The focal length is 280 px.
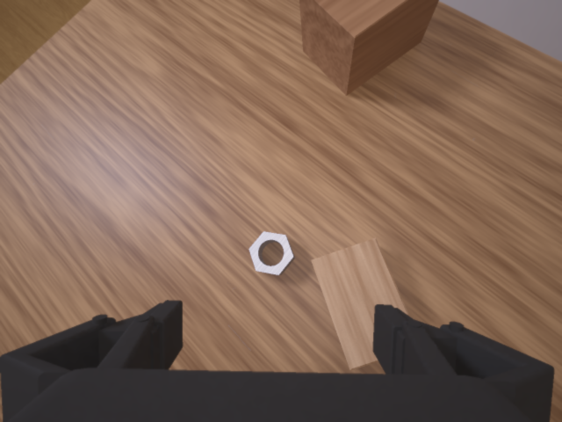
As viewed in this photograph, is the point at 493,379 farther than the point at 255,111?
No

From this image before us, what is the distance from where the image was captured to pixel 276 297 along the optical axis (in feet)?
0.604

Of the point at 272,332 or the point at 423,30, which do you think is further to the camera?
the point at 423,30

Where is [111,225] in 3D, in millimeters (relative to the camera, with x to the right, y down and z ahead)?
(-131, 11, 213)

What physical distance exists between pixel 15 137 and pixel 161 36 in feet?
0.519

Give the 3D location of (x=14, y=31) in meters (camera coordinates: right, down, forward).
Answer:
(-1.530, -1.031, 1.588)

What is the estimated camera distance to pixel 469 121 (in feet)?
0.640

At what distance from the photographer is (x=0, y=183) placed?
0.777ft

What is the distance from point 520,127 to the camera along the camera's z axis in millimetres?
189

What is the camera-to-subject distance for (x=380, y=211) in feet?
0.618

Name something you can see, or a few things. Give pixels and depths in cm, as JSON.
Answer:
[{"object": "block", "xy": [356, 296], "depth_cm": 15.8}, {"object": "nut", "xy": [260, 248], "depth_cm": 18.4}]

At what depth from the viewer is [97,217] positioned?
216 mm

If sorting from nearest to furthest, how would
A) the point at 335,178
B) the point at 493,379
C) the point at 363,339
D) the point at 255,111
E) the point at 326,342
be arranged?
the point at 493,379 → the point at 363,339 → the point at 326,342 → the point at 335,178 → the point at 255,111

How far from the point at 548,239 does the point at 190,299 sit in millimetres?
233

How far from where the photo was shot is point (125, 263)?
0.204m

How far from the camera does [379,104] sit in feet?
0.680

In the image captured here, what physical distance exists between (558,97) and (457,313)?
165 mm

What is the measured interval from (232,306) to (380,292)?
0.096 metres
